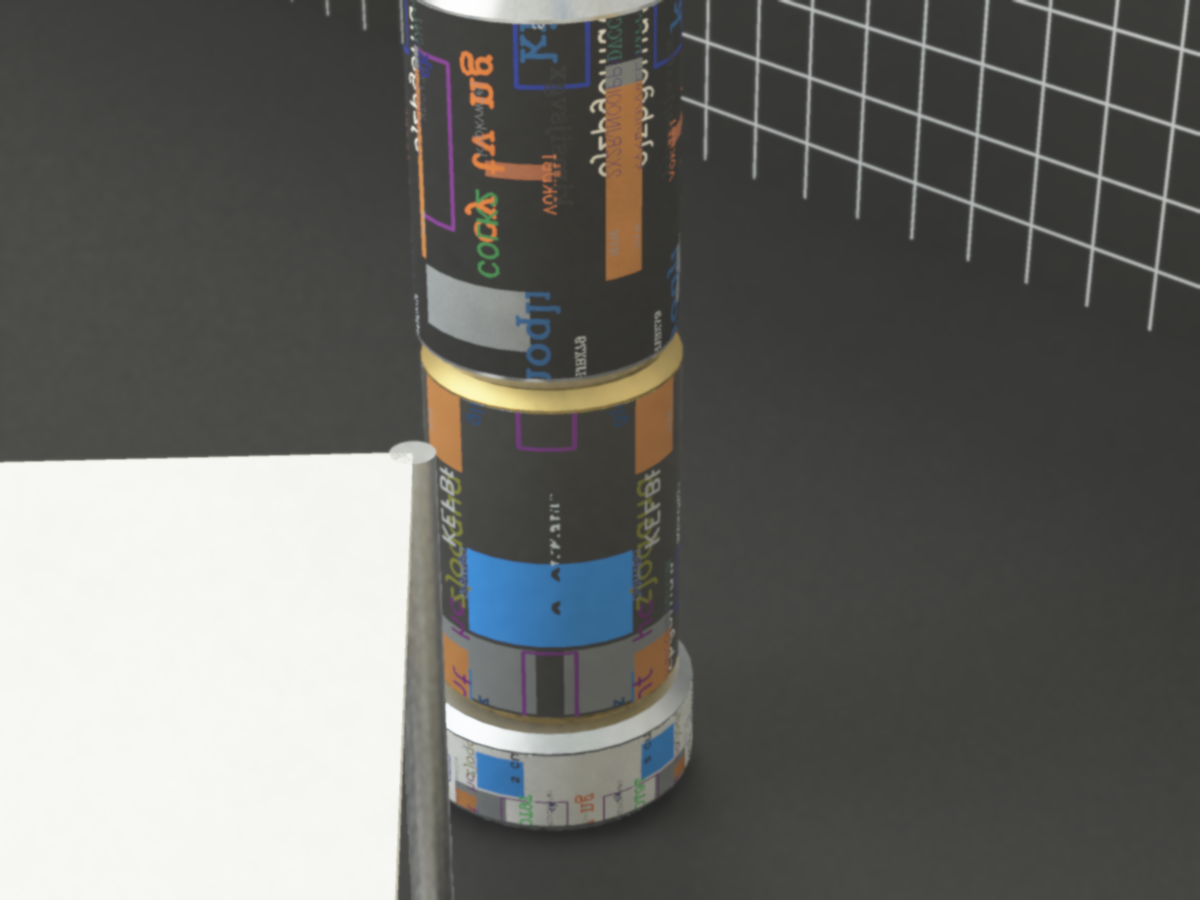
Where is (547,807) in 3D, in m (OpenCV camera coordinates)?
(-0.015, 0.105, 0.742)

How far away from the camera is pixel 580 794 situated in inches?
29.16

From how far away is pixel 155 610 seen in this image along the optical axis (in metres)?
0.494

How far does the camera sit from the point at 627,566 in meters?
0.715

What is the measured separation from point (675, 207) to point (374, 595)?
21.8 cm

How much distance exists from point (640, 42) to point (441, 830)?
0.205m

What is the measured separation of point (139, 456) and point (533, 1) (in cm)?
37.2

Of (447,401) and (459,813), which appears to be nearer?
(447,401)

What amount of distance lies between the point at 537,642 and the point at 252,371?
12.82 inches

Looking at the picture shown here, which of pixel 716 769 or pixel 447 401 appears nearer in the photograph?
pixel 447 401

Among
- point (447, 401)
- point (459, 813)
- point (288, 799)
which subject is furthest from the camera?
point (459, 813)

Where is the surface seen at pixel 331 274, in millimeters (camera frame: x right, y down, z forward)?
(-116, -76, 1088)

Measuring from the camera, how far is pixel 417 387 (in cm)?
99.7

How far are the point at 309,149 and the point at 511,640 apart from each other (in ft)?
1.770

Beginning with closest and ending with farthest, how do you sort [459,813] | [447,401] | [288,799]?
[288,799]
[447,401]
[459,813]

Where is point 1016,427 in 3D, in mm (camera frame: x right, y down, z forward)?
(159, -9, 967)

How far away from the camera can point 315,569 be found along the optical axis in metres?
0.507

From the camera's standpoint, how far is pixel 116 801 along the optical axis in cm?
44.0

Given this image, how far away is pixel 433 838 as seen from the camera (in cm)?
59.3

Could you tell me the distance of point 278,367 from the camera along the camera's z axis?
101.3 centimetres

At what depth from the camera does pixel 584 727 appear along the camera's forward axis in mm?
737

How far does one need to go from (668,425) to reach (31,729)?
28.3 centimetres
